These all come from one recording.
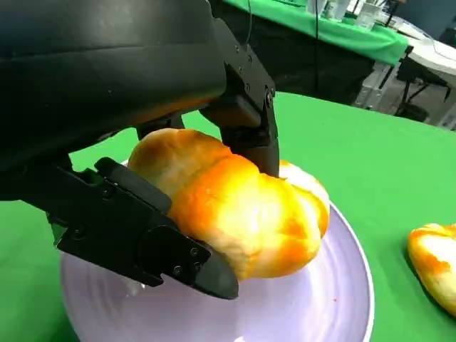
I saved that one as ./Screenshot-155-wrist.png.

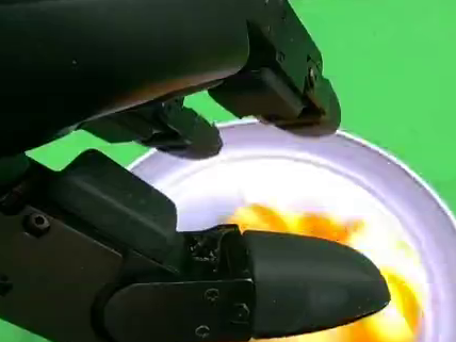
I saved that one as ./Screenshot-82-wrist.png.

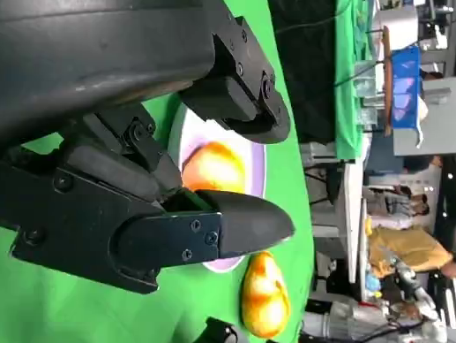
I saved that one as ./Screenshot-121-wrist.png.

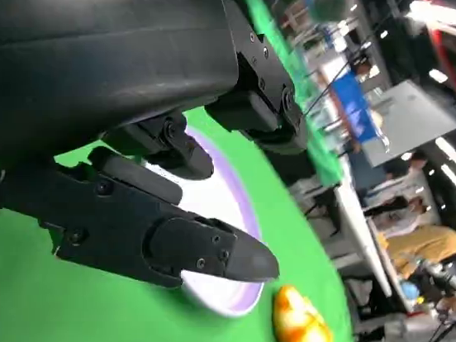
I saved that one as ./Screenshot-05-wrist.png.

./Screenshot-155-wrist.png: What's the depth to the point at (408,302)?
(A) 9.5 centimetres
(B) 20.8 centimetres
(B) 20.8 centimetres
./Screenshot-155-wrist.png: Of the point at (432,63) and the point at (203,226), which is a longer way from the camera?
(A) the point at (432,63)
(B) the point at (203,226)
(A) the point at (432,63)
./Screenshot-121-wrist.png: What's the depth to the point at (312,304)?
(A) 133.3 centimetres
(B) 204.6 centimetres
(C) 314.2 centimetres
(C) 314.2 centimetres
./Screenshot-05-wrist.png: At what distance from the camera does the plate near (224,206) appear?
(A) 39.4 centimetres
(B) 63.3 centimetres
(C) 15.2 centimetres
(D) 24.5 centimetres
(A) 39.4 centimetres
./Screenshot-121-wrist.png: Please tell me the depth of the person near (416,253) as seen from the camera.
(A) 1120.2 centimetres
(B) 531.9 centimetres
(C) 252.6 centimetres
(C) 252.6 centimetres
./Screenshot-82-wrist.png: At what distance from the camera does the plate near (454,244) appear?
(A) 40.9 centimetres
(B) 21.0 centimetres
(B) 21.0 centimetres
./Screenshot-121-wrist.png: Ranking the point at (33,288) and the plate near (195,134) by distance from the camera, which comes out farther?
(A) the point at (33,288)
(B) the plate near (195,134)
(B) the plate near (195,134)
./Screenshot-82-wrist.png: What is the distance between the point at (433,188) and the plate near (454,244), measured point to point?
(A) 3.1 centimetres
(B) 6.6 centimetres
(B) 6.6 centimetres
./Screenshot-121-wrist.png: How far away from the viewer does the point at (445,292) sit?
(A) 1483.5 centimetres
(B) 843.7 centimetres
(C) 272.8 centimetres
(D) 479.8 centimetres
(D) 479.8 centimetres
